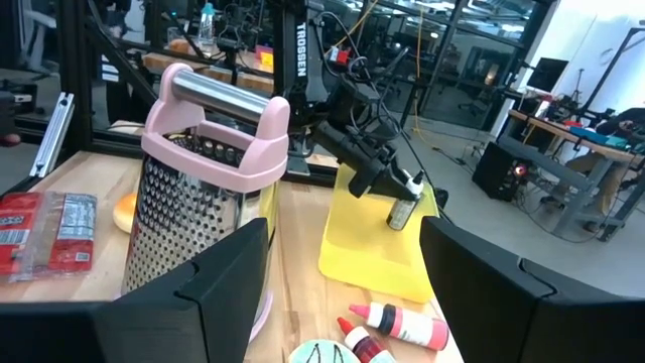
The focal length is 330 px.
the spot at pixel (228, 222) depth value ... 10.7 inches
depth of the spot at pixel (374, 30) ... 184.7 inches
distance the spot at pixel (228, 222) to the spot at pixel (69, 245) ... 10.2 inches
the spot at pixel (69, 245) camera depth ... 15.3 inches
